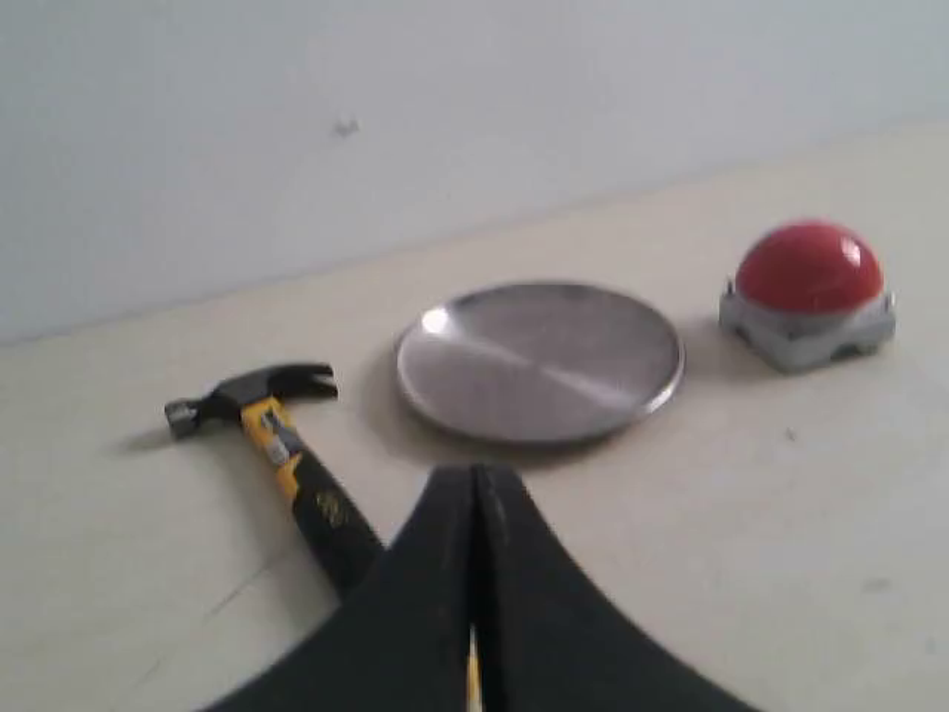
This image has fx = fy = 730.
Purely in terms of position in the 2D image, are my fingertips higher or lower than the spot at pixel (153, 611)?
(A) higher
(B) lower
A

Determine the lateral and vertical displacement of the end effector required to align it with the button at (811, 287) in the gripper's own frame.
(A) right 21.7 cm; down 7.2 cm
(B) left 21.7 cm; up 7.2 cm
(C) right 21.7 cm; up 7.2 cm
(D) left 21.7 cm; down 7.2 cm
A

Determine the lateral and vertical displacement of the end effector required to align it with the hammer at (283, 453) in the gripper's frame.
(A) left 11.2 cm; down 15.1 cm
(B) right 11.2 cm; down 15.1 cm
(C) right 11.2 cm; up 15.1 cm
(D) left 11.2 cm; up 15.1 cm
A

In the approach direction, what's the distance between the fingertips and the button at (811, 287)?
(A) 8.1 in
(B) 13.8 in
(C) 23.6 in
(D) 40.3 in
B

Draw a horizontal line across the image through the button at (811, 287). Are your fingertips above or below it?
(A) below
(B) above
A

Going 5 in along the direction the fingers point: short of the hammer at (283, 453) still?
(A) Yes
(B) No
A

